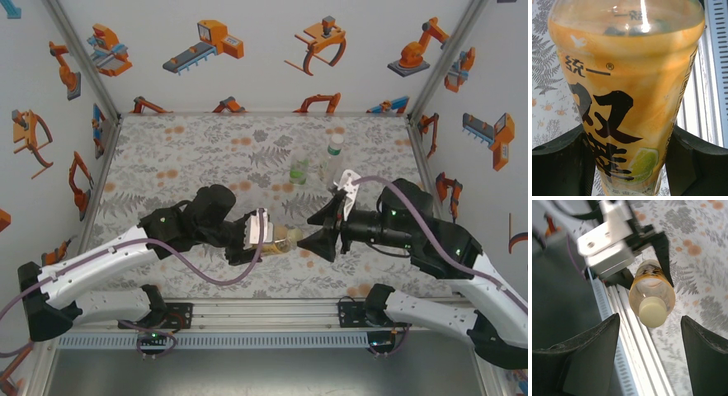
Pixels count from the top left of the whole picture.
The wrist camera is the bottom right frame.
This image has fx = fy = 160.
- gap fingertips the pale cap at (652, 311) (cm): 1.8
